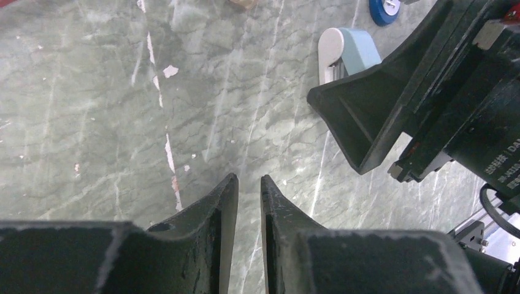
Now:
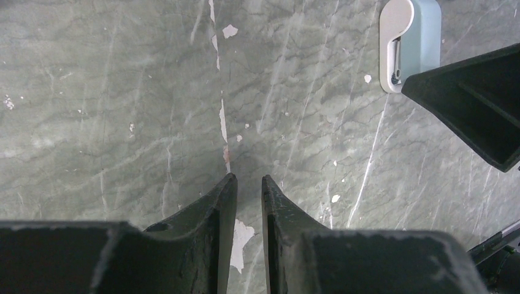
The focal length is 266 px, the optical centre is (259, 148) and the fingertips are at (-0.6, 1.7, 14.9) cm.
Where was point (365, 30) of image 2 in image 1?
[304, 59]
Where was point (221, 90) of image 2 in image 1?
[166, 126]
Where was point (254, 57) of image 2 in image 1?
[196, 92]
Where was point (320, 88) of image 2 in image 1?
[264, 115]
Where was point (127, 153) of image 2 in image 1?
[74, 192]
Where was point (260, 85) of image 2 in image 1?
[204, 117]
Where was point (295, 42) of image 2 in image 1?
[236, 75]
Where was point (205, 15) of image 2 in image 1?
[144, 58]
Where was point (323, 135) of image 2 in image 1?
[270, 157]
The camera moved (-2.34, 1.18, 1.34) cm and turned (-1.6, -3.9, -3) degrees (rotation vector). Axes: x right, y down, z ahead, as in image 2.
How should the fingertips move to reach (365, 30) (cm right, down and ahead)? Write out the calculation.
Match in image 1: (304, 59)
Lens distortion: small
Corrected for the turn = (304, 59) rotated by (1.6, 3.9, 3) degrees = (328, 52)
Parallax in x = 328 - 365 = -37 px
Pixels from centre = 328 - 259 = 69 px
Depth = (focal length · move right - pixels from centre · move ahead) / parallax = (266 · (-2.34) - 69 · 1.34) / (-37) = (-622.44 - 92.46) / (-37) = -714.9 / (-37) = 19.3 cm
Right of the camera ≈ 7.8 cm
Down from the camera ≈ -8.7 cm
From the fingertips = (right, down, depth) - fingertips = (7.8, -8.7, 19.3) - (-0.6, 1.7, 14.9) = (8.4, -10.4, 4.4) cm
Between the fingers? no
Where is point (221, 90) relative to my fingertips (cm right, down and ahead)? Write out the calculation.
Match in image 1: (166, 126)
Lens distortion: small
Corrected for the turn = (166, 126) rotated by (1.6, 3.9, 3) degrees = (187, 115)
Parallax in x = 187 - 221 = -34 px
Pixels from centre = 187 - 259 = -72 px
Depth = (focal length · move right - pixels from centre · move ahead) / parallax = (266 · (-2.34) - (-72) · 1.34) / (-34) = (-622.44 - (-96.48)) / (-34) = -525.96 / (-34) = 15.5 cm
Right of the camera = (x - centre x) · depth / focal length = (221 - 259) · 15.5 / 266 = -2.2 cm
Down from the camera = (y - centre y) · depth / focal length = (90 - 148) · 15.5 / 266 = -3.4 cm
From the fingertips = (right, down, depth) - fingertips = (-2.2, -3.4, 15.5) - (-0.6, 1.7, 14.9) = (-1.6, -5.1, 0.6) cm
Between the fingers? no
